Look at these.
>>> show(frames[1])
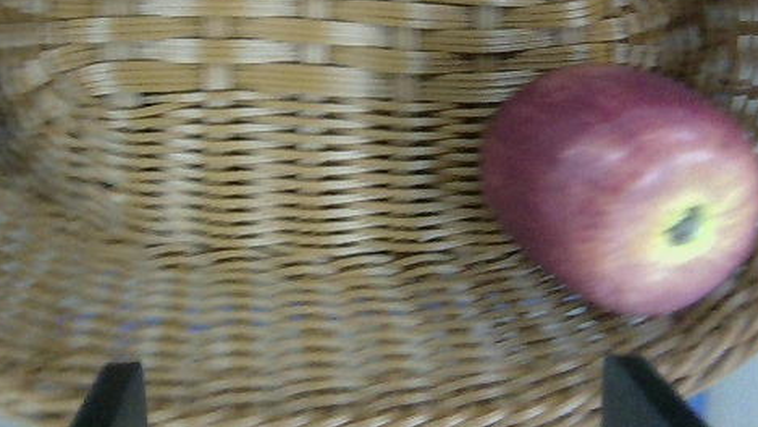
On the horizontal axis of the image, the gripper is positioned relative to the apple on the left.
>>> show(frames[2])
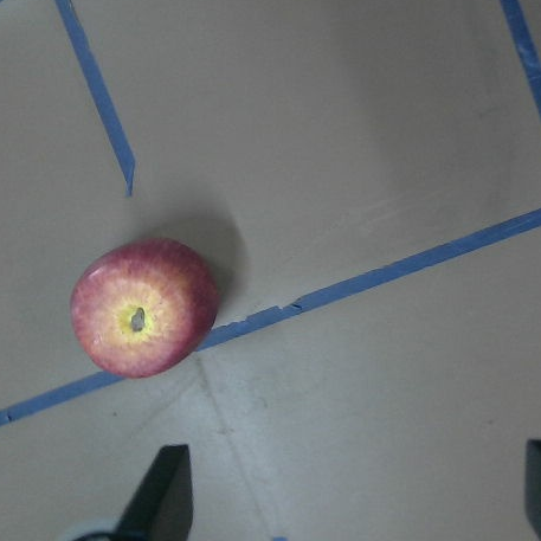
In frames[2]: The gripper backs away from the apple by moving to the right.
